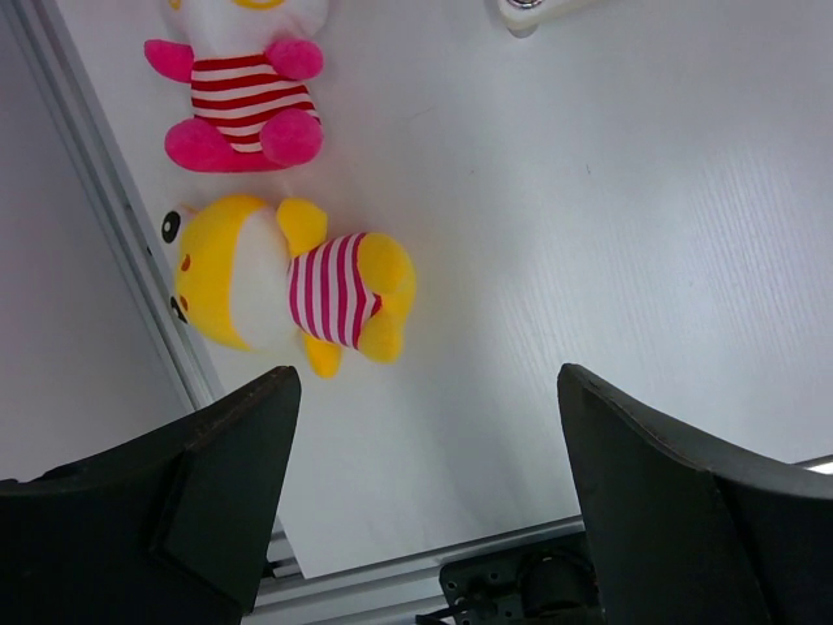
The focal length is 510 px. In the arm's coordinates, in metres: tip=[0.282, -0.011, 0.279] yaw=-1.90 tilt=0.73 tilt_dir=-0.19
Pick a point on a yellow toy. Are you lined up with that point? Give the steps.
Yellow toy: at (262, 274)
Spot straight below the gripper: (472, 287)
Offset right in the picture ≈ -0.139 m
Offset up in the picture ≈ 0.017 m
Picture right, in the arm's axes = (cos(yaw), sin(yaw)) = (cos(-1.90), sin(-1.90)) = (-0.323, -0.946)
Picture up, in the arm's axes = (-sin(yaw), cos(yaw)) = (0.946, -0.323)
Move = offset right · picture right + offset up · picture up = -0.139 · (-0.323, -0.946) + 0.017 · (0.946, -0.323) = (0.061, 0.126) m
New position = tip + move = (0.282, -0.011) + (0.061, 0.126) = (0.343, 0.115) m
Length of the move = √(0.061² + 0.126²) = 0.140 m
Lined up (within 0.02 m)? 0.140 ≥ 0.02, so no
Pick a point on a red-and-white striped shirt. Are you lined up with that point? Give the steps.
Red-and-white striped shirt: at (238, 91)
Spot straight below the gripper: (472, 287)
Offset right in the picture ≈ -0.148 m
Offset up in the picture ≈ 0.136 m
Picture right, in the arm's axes = (cos(yaw), sin(yaw)) = (cos(-1.90), sin(-1.90)) = (-0.323, -0.946)
Picture up, in the arm's axes = (-sin(yaw), cos(yaw)) = (0.946, -0.323)
Move = offset right · picture right + offset up · picture up = -0.148 · (-0.323, -0.946) + 0.136 · (0.946, -0.323) = (0.176, 0.096) m
New position = tip + move = (0.282, -0.011) + (0.176, 0.096) = (0.458, 0.085) m
Length of the move = √(0.176² + 0.096²) = 0.200 m
Lined up (within 0.02 m)? 0.200 ≥ 0.02, so no
